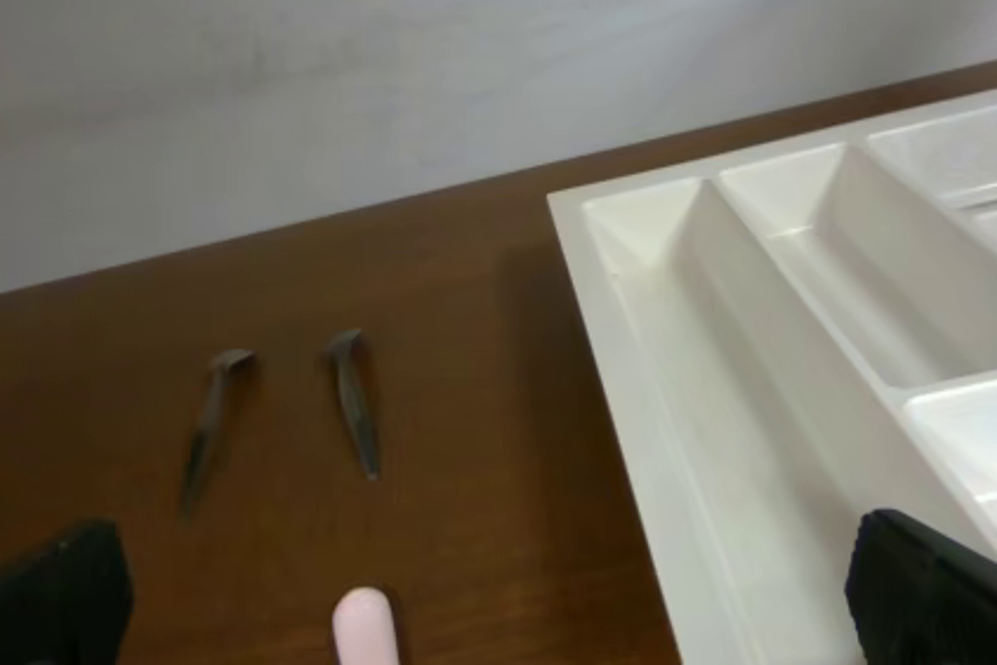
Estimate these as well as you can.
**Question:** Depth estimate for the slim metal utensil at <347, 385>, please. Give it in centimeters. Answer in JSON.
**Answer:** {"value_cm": 41.8}

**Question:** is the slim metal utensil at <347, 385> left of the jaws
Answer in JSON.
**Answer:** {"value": true}

